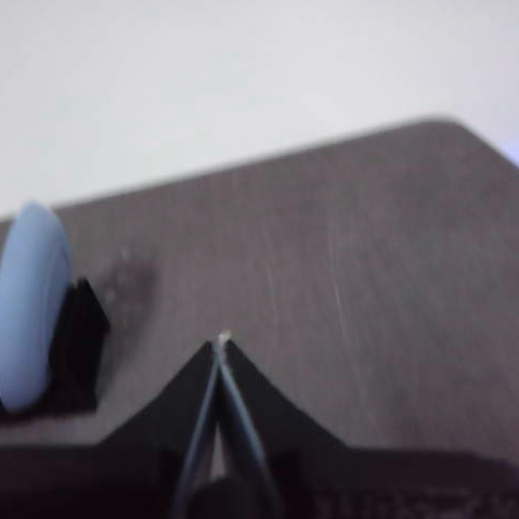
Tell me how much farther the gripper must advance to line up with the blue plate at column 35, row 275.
About 23.9 cm
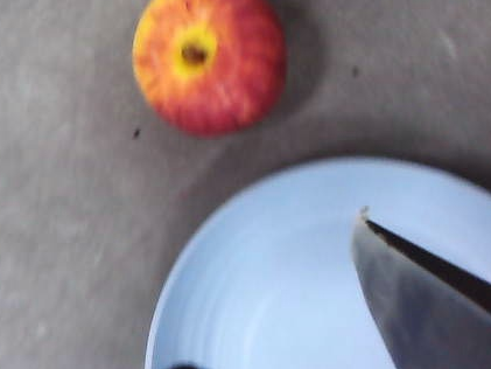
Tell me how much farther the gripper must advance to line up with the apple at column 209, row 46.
About 10.0 cm
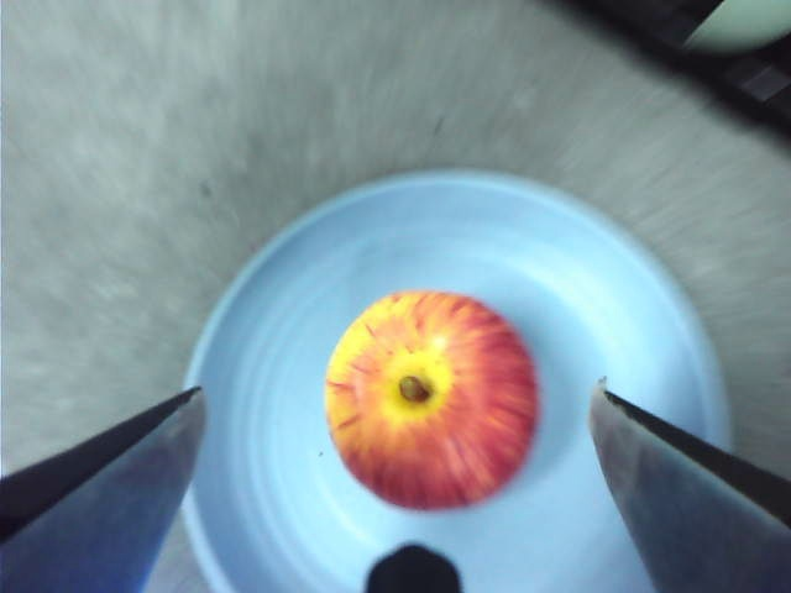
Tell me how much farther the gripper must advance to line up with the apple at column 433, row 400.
About 3.2 cm
